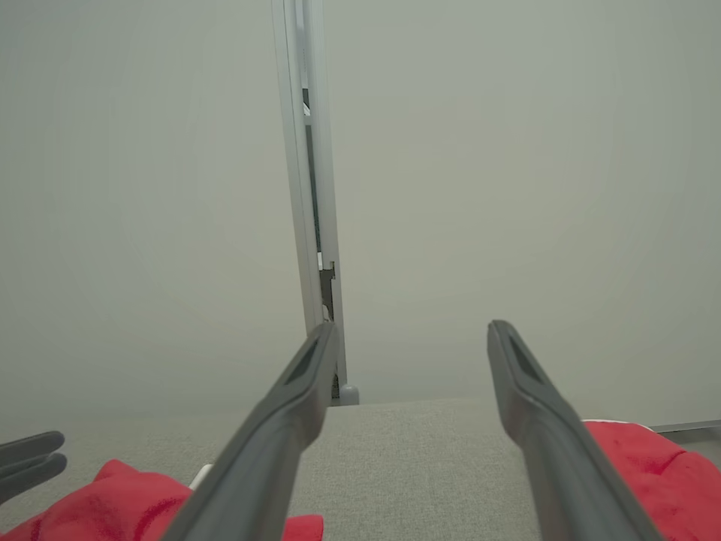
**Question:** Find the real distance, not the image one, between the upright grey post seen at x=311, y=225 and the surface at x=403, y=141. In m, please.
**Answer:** 0.218 metres.

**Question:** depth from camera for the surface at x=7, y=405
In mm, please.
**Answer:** 729 millimetres.

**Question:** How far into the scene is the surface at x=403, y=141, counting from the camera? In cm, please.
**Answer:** 65.2 centimetres.

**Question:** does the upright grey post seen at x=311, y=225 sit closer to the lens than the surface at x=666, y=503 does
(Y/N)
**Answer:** N.

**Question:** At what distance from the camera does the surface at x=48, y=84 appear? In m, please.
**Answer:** 0.632 metres.

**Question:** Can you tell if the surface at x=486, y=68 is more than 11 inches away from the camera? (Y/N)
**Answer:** Y.

